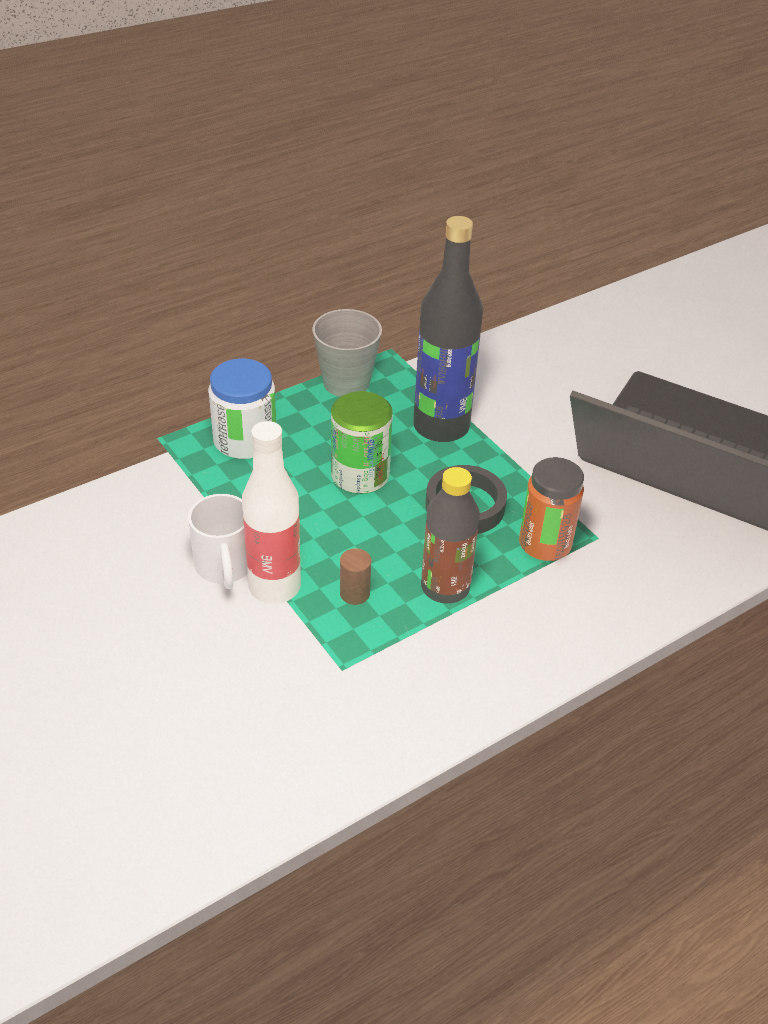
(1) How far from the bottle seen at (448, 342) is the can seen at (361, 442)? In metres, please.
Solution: 0.16 m
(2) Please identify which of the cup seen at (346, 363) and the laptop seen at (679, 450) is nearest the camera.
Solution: The laptop
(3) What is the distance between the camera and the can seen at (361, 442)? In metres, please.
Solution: 1.35 m
